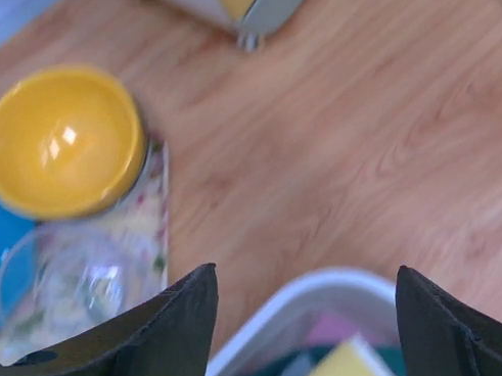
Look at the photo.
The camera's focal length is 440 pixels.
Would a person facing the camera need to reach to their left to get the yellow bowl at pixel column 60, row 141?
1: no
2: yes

1

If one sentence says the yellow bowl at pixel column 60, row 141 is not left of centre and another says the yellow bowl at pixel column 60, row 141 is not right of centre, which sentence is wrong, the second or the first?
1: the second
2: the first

2

